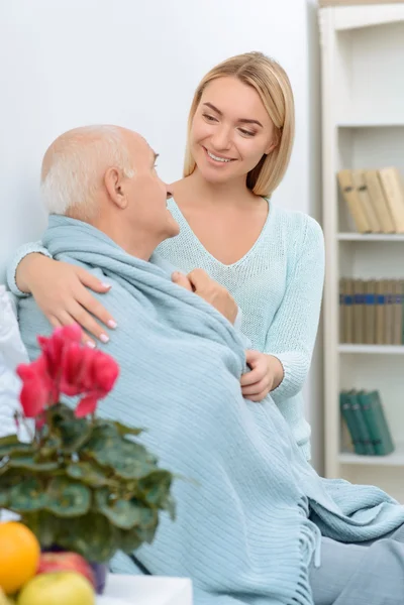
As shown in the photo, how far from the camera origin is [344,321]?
4.27 m

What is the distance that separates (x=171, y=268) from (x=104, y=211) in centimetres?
22

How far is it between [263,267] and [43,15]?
735 millimetres

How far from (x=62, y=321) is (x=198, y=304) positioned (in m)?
0.24

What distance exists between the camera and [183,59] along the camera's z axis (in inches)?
111

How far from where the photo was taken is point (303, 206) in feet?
13.0

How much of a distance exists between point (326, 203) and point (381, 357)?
0.78 m

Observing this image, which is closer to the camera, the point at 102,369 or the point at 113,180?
the point at 102,369

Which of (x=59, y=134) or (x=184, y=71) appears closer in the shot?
(x=59, y=134)

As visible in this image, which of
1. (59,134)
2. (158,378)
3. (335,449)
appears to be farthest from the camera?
(335,449)

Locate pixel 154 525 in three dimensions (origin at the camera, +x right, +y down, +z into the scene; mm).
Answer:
(-52, 243, 1147)

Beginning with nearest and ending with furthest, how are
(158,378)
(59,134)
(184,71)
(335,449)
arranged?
(158,378)
(59,134)
(184,71)
(335,449)

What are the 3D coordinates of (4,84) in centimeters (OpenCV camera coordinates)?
(-35, -39, 188)

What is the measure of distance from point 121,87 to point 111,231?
24.8 inches

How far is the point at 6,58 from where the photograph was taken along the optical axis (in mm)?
1888

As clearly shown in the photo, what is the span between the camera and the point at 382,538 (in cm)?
193

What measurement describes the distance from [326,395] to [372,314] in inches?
14.9

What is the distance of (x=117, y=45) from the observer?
2.37m

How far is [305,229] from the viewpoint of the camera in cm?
246

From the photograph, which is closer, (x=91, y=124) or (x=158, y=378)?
(x=158, y=378)

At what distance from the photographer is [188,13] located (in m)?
2.86

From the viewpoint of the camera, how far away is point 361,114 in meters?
4.44

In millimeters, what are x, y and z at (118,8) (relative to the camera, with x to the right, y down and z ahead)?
(-187, -662, 2373)
